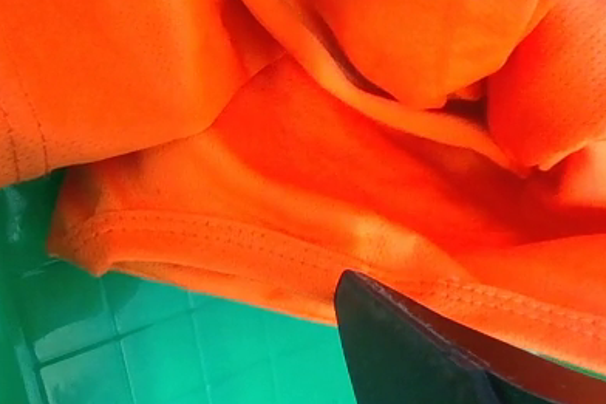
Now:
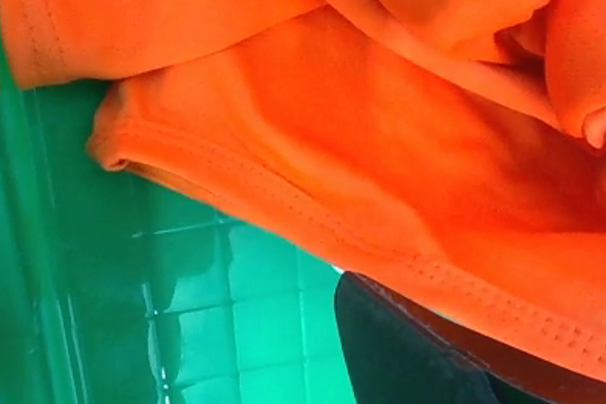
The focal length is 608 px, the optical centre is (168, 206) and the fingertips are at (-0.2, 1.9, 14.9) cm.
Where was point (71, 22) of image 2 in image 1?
[51, 102]
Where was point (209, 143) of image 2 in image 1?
[202, 217]
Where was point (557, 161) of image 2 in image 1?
[485, 187]
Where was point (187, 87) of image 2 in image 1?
[166, 167]
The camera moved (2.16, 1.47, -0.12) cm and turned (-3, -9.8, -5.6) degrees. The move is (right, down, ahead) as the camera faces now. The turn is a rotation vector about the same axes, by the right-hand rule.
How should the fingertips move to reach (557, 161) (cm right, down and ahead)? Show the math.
Match in image 1: (485, 187)
Lens distortion: small
Corrected for the turn = (485, 187) rotated by (3, 9.8, 5.6) degrees = (634, 191)
Shift in x = 634 - 557 = 77 px
Pixels from centre = 634 - 168 = 466 px
Depth = (focal length * move right - pixels from centre * move ahead) / shift = (608 * 2.16 - 466 * (-0.12)) / 77 = (1313.28 - (-55.92)) / 77 = 1369.2 / 77 = 17.8 cm
Right of the camera = (x - centre x) * depth / focal length = (557 - 168) * 17.8 / 608 = 11.4 cm
Down from the camera = (y - centre y) * depth / focal length = (161 - 206) * 17.8 / 608 = -1.3 cm
Offset = (right, down, depth) - fingertips = (11.4, -1.3, 17.8) - (-0.2, 1.9, 14.9) = (11.6, -3.2, 2.9) cm
Would the fingertips close on that exact spot? no
